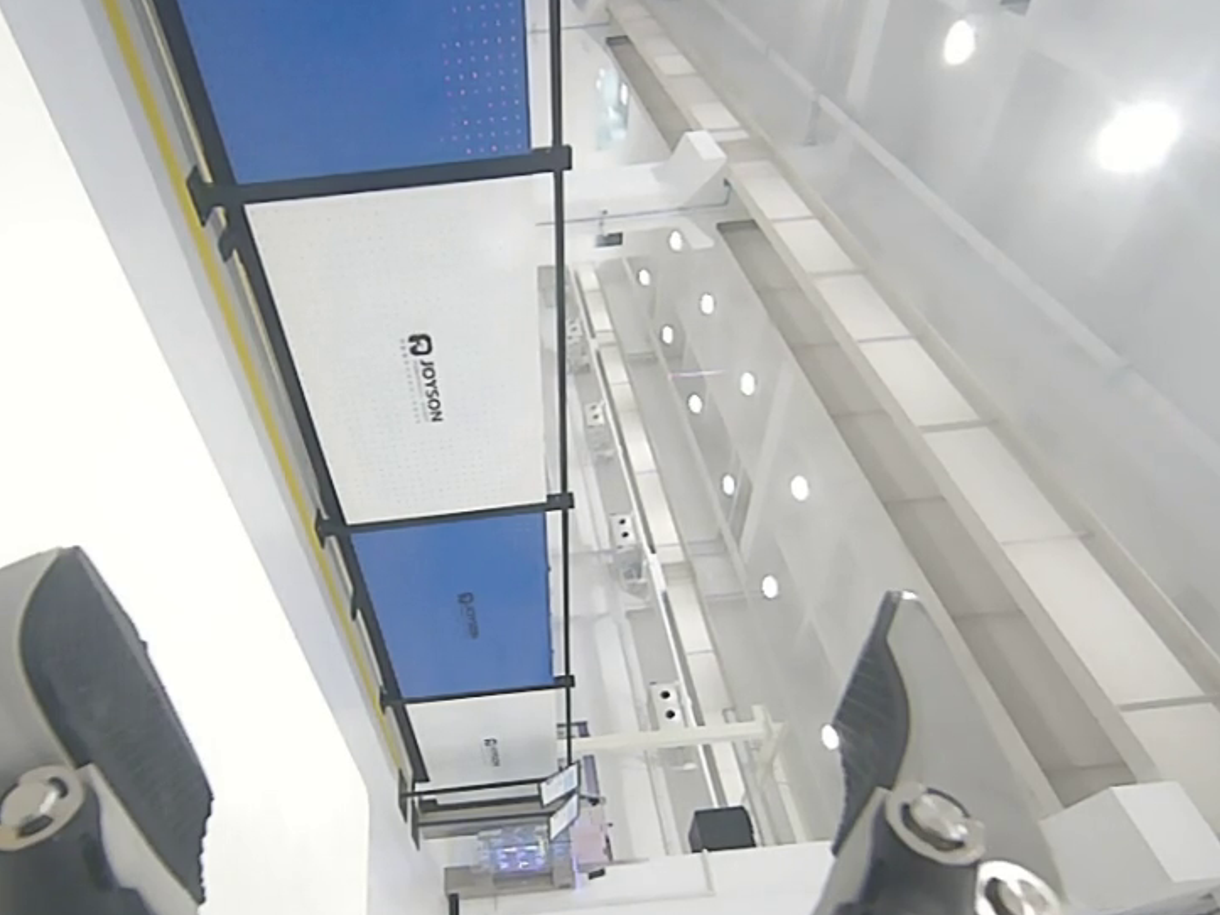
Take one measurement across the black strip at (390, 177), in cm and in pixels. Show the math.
Actual span ≈ 107.1 cm
Endpoints: (209, 198), (571, 157)
Apparent span = sqrt((571 - 209)^2 + (198 - 157)^2) = 364 px
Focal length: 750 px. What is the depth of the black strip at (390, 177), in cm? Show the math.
Distance = focal length * actual span / apparent span = 750 * 107.1 / 364 = 220.7 cm
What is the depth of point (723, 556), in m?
6.274
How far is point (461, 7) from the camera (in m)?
1.928
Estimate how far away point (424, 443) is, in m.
2.855
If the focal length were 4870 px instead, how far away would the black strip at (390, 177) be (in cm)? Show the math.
Distance = focal length * actual span / apparent span = 4870 * 107.1 / 364 = 1432.9 cm
